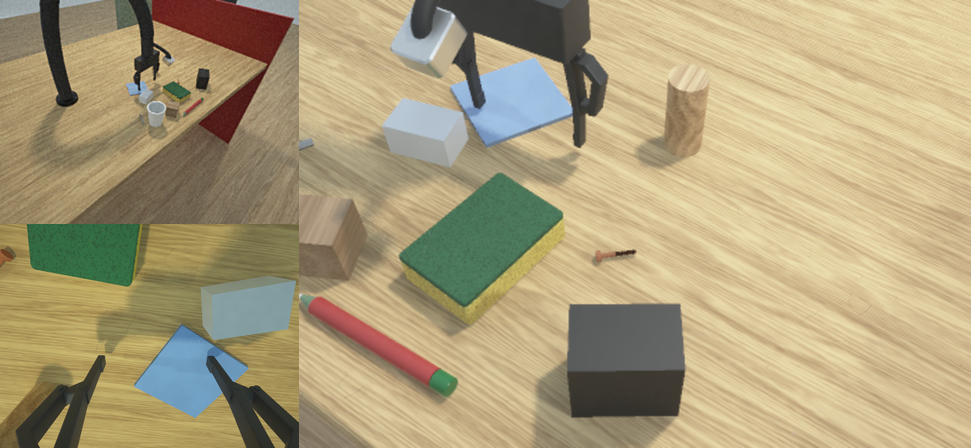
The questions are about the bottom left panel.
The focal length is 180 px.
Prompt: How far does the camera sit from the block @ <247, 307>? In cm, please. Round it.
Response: I'd estimate 13 cm.

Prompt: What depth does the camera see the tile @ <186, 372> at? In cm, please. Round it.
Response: Around 19 cm.

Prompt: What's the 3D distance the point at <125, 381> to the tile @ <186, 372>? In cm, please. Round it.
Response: Approximately 7 cm.

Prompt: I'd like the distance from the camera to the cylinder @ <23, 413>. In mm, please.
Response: Estimated at 167 mm.

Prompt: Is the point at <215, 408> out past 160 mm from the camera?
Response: yes

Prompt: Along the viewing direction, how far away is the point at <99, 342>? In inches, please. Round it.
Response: Somewhere near 7 in.

